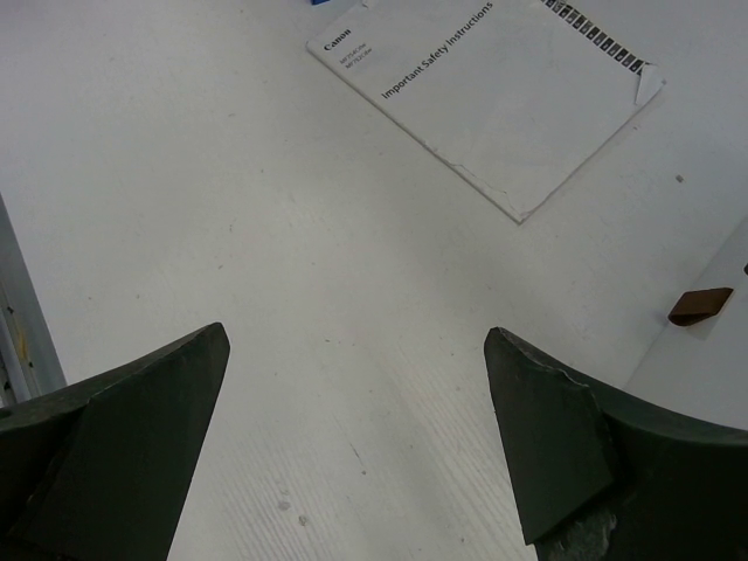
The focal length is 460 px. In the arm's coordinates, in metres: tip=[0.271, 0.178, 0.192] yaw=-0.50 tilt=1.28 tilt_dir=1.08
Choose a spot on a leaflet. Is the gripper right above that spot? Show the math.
Leaflet: at (491, 94)
Going straight down, the gripper lands at: (371, 410)
Error right in the image ≈ 0.101 m
Error up in the image ≈ 0.261 m
Image right, in the arm's axes = (cos(yaw), sin(yaw)) = (cos(-0.50), sin(-0.50)) = (0.878, -0.479)
Image up, in the arm's axes = (-sin(yaw), cos(yaw)) = (0.479, 0.878)
Move = error right * image right + error up * image up = 0.101 * (0.878, -0.479) + 0.261 * (0.479, 0.878) = (0.214, 0.181) m
New position = tip + move = (0.271, 0.178) + (0.214, 0.181) = (0.485, 0.359) m
Length of the move = sqrt(0.214^2 + 0.181^2) = 0.280 m
Lined up (within 0.02 m)? 0.280 >= 0.02, so no
